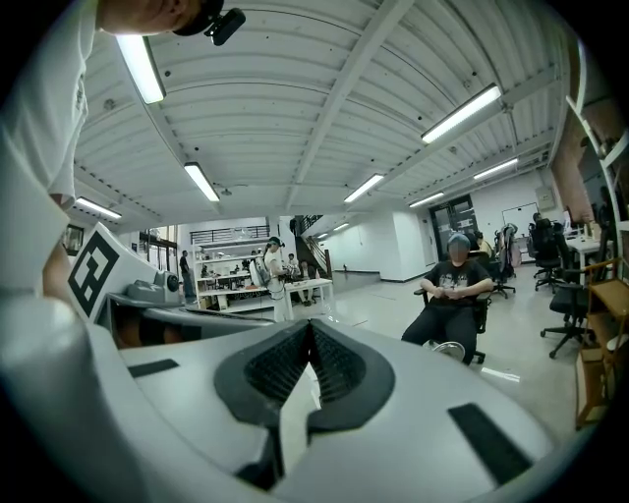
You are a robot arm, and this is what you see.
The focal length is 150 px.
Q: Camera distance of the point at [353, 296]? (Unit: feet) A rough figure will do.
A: 13
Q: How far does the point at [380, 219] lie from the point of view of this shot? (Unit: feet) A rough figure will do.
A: 16
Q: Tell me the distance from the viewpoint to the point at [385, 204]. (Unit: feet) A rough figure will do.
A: 15
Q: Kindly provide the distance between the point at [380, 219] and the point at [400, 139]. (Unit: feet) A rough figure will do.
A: 11
